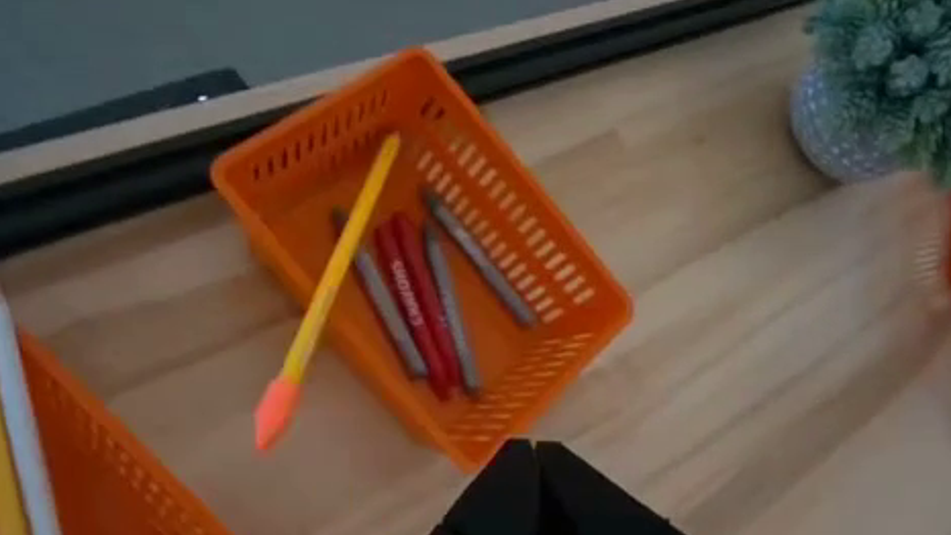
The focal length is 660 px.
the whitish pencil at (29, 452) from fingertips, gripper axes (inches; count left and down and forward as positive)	+5.9, +1.5, +3.3
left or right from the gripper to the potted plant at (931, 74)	right
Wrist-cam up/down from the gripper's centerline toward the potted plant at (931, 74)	up
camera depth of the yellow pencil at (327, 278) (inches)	10.3
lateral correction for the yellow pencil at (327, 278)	left
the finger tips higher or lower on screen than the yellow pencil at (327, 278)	lower
